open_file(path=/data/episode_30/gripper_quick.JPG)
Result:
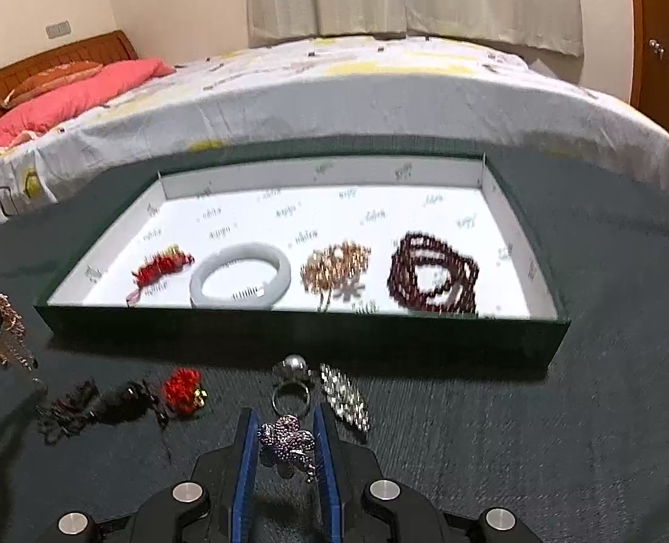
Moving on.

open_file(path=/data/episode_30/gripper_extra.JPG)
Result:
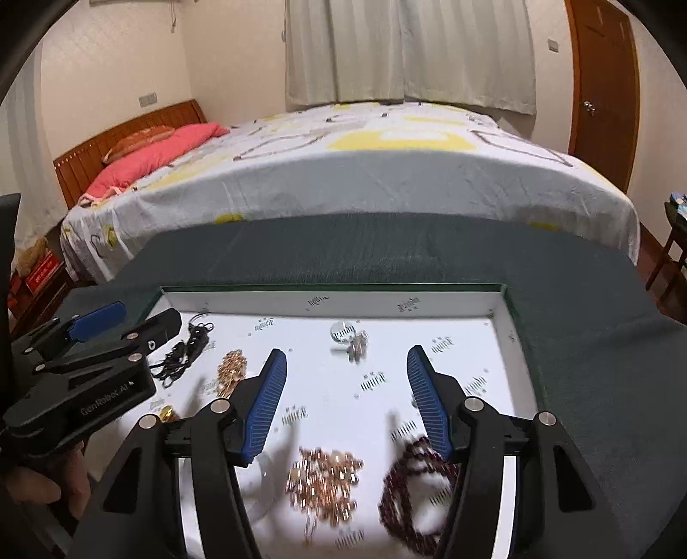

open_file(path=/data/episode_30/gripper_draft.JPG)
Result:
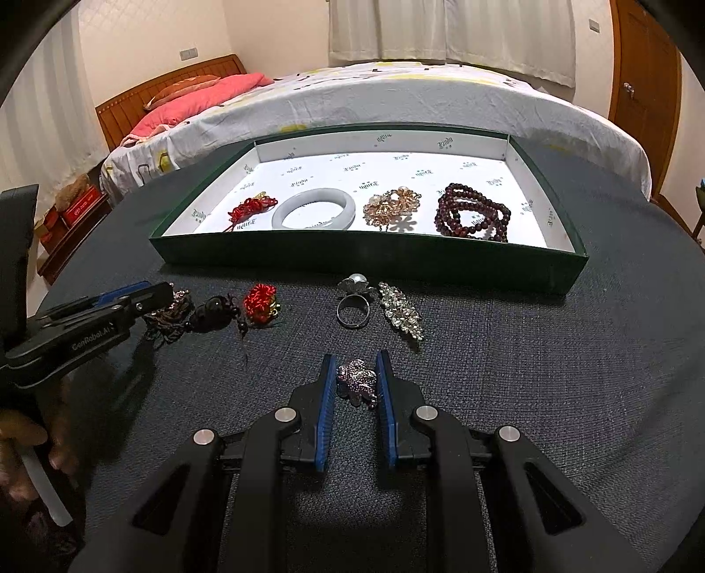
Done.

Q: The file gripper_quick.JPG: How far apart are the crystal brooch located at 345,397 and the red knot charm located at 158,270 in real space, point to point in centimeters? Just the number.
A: 17.6
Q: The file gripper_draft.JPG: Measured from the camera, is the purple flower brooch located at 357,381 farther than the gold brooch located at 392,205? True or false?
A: false
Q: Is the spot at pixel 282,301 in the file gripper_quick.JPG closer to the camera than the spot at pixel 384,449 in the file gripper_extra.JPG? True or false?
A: false
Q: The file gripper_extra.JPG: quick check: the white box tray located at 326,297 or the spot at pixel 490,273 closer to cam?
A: white box tray located at 326,297
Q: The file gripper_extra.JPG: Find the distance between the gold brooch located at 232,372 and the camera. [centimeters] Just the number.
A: 18.6
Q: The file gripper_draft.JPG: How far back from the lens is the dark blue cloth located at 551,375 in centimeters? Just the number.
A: 10.8
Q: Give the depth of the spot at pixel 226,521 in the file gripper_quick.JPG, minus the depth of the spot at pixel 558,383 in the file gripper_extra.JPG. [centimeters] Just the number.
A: -8.3
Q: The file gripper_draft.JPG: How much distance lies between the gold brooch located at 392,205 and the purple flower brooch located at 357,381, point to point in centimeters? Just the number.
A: 13.9
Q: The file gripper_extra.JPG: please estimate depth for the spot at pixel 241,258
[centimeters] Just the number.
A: 34.1
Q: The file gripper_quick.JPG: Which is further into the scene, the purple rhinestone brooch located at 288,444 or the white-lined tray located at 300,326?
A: white-lined tray
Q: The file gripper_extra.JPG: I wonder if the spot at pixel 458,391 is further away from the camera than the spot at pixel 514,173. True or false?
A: false
